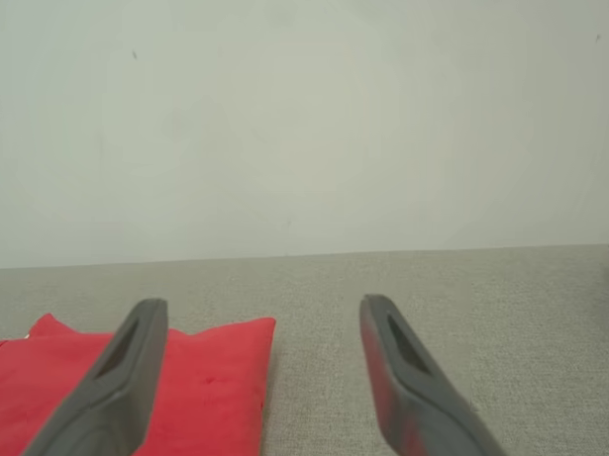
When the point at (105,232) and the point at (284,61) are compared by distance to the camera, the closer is the point at (284,61).
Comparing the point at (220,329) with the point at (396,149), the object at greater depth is the point at (396,149).
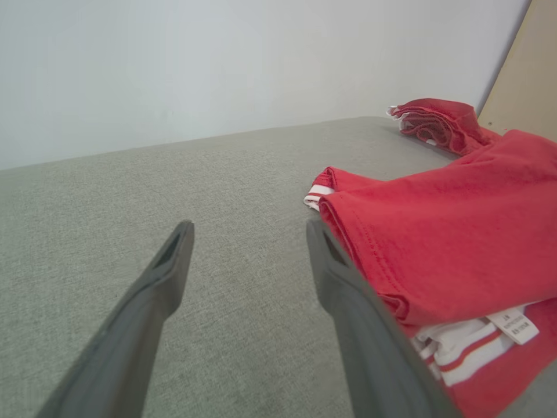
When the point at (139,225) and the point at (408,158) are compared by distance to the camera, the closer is the point at (139,225).
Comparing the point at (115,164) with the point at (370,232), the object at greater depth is the point at (115,164).
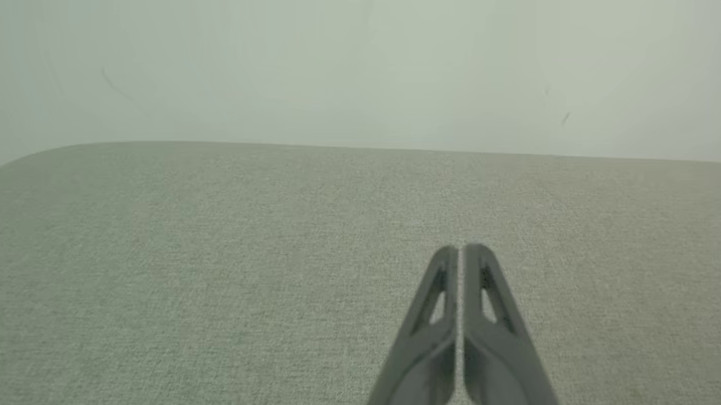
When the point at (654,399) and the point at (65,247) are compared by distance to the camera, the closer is the point at (654,399).
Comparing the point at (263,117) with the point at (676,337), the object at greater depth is the point at (263,117).
